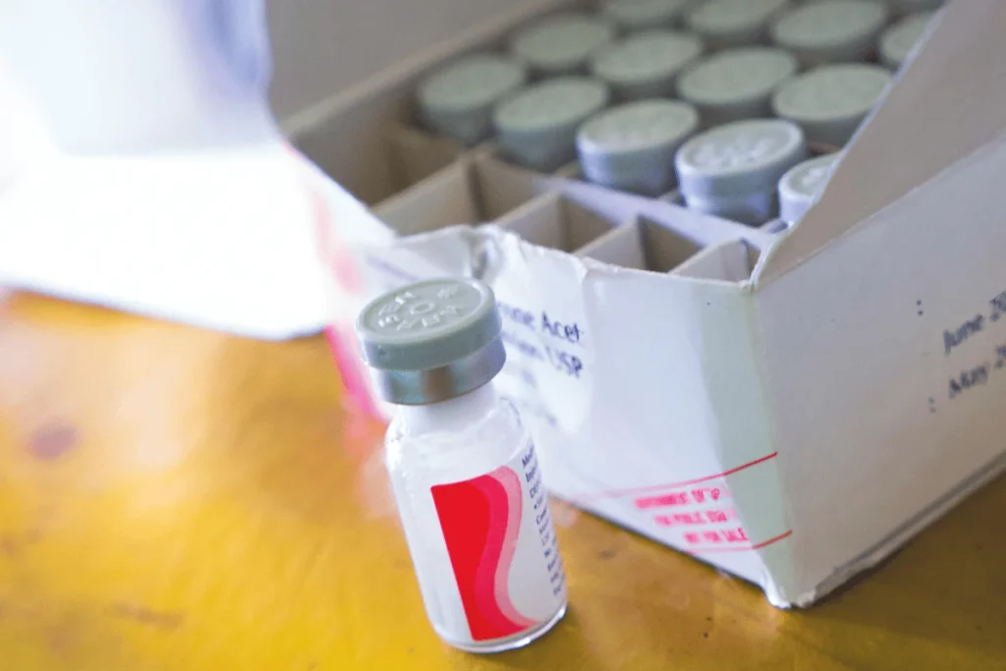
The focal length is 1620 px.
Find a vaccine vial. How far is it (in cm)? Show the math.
Pixel: (462, 466)
Endpoints: (417, 285), (510, 646)
Size in pixels = √((510 - 417)² + (646 - 285)²) = 373 px
Actual size ≈ 3.7 cm
Distance = focal length · actual size / size in pixels = 1620 · 3.7 / 373 = 16.1 cm
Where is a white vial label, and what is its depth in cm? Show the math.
Pixel: (501, 551)
Endpoints: (499, 469), (503, 638)
Size in pixels = √((503 - 499)² + (638 - 469)²) = 169 px
Actual size ≈ 1.7 cm
Distance = focal length · actual size / size in pixels = 1620 · 1.7 / 169 = 16.3 cm
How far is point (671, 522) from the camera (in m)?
0.17
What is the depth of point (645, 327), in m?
0.16
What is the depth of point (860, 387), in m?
0.16
